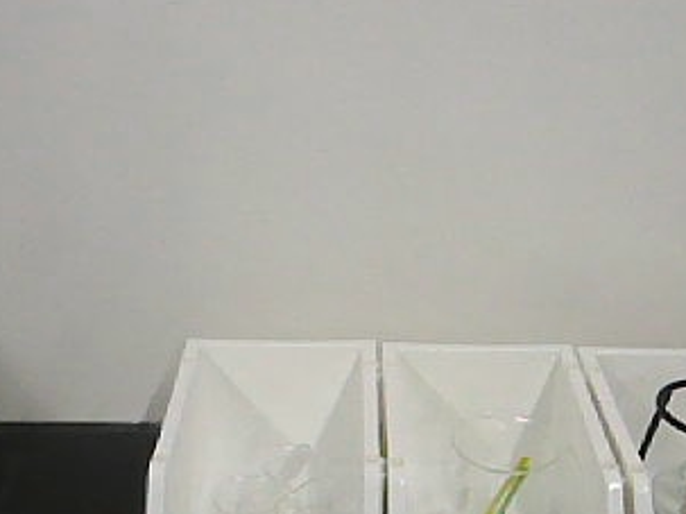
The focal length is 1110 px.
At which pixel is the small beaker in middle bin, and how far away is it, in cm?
(485, 449), 90.5 cm
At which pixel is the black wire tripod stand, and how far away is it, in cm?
(659, 415), 89.6 cm
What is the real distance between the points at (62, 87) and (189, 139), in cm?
10.6
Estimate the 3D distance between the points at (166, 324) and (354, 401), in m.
0.180
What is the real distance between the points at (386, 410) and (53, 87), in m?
0.366
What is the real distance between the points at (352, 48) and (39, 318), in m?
0.353
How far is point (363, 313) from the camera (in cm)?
95.8
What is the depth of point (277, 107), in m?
0.884
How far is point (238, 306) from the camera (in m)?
0.957
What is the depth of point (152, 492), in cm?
73.7
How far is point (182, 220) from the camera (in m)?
0.923
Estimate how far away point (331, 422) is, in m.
0.922
